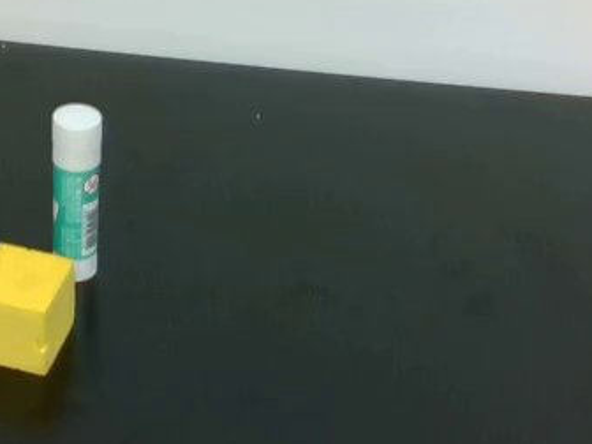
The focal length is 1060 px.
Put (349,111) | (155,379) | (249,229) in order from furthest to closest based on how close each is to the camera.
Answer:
(349,111) > (249,229) > (155,379)

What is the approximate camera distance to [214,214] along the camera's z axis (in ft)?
1.517

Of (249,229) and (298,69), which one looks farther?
(298,69)

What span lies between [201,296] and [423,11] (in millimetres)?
226

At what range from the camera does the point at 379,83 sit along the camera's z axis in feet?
1.877

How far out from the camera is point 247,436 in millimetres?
367

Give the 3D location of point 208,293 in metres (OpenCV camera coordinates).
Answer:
(-0.035, 0.029, 0.422)

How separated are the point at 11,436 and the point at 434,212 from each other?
0.223 m

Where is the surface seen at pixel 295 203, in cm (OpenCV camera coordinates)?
(0.0, -0.8, 47.7)

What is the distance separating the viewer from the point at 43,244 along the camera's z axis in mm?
429

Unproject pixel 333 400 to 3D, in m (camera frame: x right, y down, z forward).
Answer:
(0.014, 0.065, 0.387)

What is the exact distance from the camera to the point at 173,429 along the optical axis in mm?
364

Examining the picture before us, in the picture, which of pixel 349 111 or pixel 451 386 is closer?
pixel 451 386

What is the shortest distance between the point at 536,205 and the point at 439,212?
0.159ft

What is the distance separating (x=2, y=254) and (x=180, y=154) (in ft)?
0.437

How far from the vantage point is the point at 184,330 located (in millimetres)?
403

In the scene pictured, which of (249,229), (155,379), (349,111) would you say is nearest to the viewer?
(155,379)

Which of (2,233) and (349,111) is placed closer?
(2,233)

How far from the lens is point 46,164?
0.472 m

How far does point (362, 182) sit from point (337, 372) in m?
0.126

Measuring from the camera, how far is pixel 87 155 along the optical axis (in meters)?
0.388

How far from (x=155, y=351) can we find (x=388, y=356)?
8.9 cm

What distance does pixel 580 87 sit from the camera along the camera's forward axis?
596 mm
